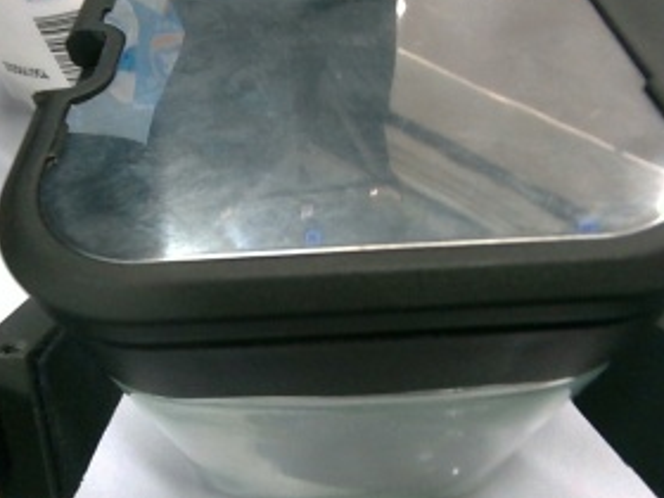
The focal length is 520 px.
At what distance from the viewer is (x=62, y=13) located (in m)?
0.150

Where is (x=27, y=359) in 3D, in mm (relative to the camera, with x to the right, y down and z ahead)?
(-37, 14, 60)

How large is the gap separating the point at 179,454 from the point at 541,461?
3.20 inches

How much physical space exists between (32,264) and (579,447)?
119mm

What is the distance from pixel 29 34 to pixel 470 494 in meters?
0.177

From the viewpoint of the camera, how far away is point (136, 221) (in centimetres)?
4.6

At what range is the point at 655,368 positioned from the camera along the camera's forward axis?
7.3 cm

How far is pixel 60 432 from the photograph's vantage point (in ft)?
0.214

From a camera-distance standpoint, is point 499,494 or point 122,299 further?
point 499,494

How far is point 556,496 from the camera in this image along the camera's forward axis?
11.3cm

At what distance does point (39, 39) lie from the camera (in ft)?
0.510

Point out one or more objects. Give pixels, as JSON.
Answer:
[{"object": "dark framed lid", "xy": [364, 143]}]

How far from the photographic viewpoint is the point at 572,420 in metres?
0.122

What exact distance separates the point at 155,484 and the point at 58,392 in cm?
5.8

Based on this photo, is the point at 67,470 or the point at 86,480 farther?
the point at 86,480

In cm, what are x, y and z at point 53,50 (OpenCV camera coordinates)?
(-9.0, -6.4, 15.9)

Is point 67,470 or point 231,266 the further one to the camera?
point 67,470

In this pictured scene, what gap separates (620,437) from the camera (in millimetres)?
81
